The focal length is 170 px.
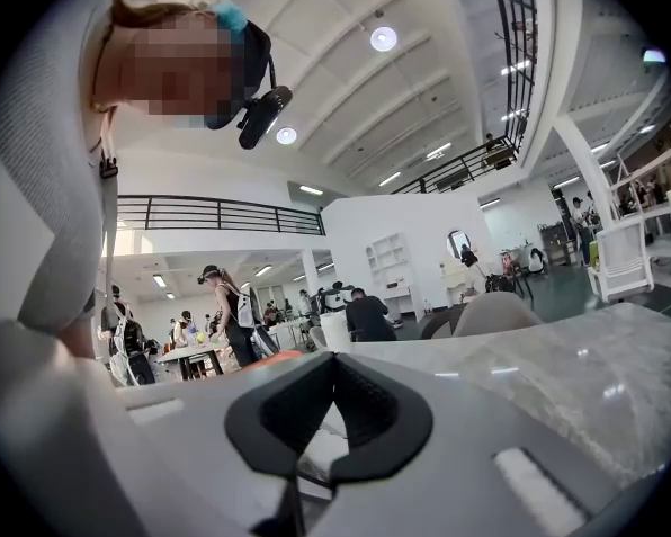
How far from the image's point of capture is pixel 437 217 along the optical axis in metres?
3.072

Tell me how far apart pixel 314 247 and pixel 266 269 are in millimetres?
1924

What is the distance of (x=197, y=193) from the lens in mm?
3024

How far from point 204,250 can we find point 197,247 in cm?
15.1

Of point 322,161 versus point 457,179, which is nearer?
point 457,179

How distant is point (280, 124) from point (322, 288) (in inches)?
204.84

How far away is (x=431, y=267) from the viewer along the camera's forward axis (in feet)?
10.550

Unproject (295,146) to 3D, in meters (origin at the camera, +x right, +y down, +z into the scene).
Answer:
(-1.464, -4.445, 5.341)

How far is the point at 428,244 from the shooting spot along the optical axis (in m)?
3.232

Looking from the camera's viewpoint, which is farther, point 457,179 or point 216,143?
point 457,179

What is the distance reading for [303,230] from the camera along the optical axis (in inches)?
208.45

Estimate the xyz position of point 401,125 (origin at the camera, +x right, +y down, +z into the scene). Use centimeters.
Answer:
(241.4, -526.5, 490.1)

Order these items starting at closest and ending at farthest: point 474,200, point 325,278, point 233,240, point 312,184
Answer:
point 474,200, point 233,240, point 312,184, point 325,278

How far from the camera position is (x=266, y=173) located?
454.4 centimetres

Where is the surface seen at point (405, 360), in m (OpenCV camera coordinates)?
(0.217, 0.286, 0.465)

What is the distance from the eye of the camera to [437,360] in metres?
0.397

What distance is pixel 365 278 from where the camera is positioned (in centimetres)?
431.1

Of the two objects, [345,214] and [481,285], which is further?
[345,214]

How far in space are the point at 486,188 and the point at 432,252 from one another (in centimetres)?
261.8

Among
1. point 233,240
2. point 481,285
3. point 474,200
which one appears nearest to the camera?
point 481,285

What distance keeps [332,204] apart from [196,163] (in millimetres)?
3885

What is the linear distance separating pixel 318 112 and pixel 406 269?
5.363 meters

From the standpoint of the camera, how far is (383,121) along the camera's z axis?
15.392ft
